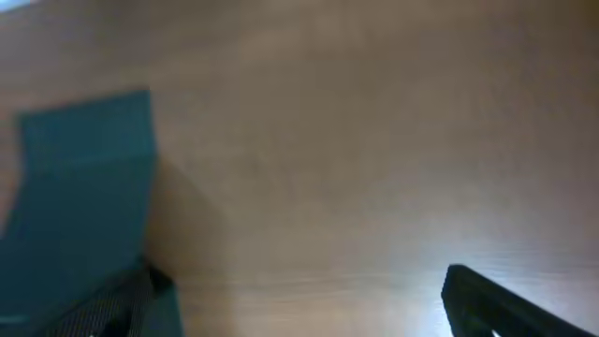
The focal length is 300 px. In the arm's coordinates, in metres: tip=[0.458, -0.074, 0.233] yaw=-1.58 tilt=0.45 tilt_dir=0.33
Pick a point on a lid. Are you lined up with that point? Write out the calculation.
Lid: pixel (80, 206)
Spot straight below the gripper: (331, 197)
Offset right in the image ≈ -0.294 m
Offset up in the image ≈ -0.017 m
Image right, in the arm's axes = (cos(yaw), sin(yaw)) = (cos(-1.58), sin(-1.58)) = (-0.009, -1.000)
Image up, in the arm's axes = (-sin(yaw), cos(yaw)) = (1.000, -0.009)
Move = offset right × image right + offset up × image up = -0.294 × (-0.009, -1.000) + (-0.017) × (1.000, -0.009) = (-0.014, 0.294) m
Goal = tip + move = (0.458, -0.074) + (-0.014, 0.294) = (0.444, 0.220) m
Length of the move = √((-0.014)² + 0.294²) = 0.294 m
Lined up (within 0.02 m)? 0.294 ≥ 0.02, so no
